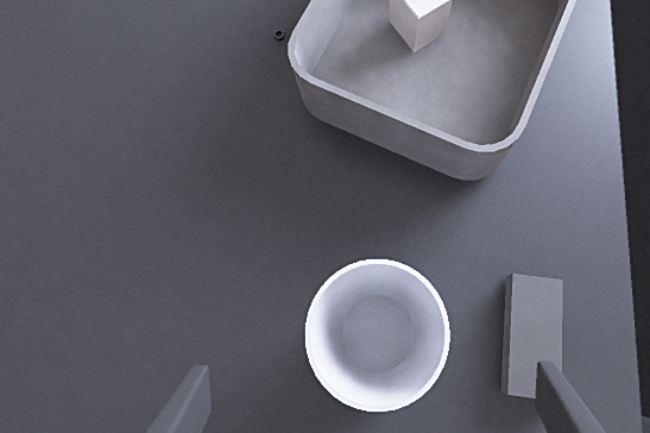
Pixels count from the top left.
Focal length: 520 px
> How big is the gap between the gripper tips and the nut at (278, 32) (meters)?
About 0.437 m.
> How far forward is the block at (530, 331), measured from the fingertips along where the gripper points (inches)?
The block at (530, 331) is 10.1 in ahead.
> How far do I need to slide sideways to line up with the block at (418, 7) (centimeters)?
Probably 4.2 cm right.
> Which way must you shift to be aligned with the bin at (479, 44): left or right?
Right for the bin at (479, 44).
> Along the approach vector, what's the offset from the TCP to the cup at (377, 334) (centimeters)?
Estimated 27.5 cm.
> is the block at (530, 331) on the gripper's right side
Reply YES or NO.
YES
